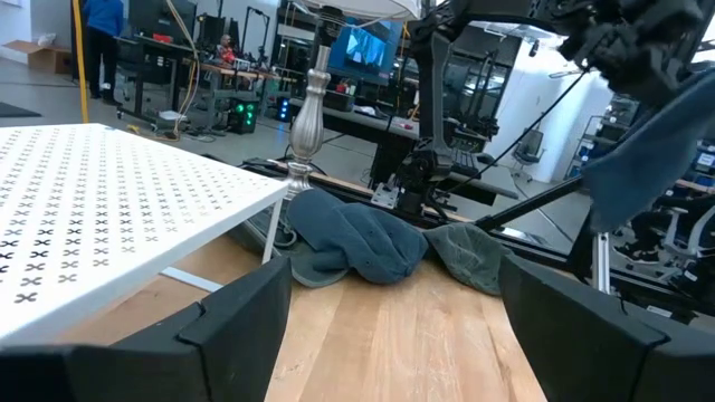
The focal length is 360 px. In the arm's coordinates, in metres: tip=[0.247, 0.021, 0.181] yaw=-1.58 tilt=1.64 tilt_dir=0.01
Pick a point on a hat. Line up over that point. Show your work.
Hat: pixel (361, 240)
Where the gripper would land: below the picture
Offset right in the picture ≈ 0.020 m
Offset up in the picture ≈ 0.340 m
Picture right, in the arm's axes = (cos(yaw), sin(yaw)) = (cos(-1.58), sin(-1.58)) = (-0.009, -1.000)
Picture up, in the arm's axes = (-sin(yaw), cos(yaw)) = (1.000, -0.009)
Move = offset right × picture right + offset up × picture up = 0.020 × (-0.009, -1.000) + 0.340 × (1.000, -0.009) = (0.340, -0.023) m
New position = tip + move = (0.247, 0.021) + (0.340, -0.023) = (0.587, -0.002) m
Length of the move = √(0.340² + (-0.023)²) = 0.341 m
Lined up before moving (within 0.02 m)? 0.341 ≥ 0.02, so no
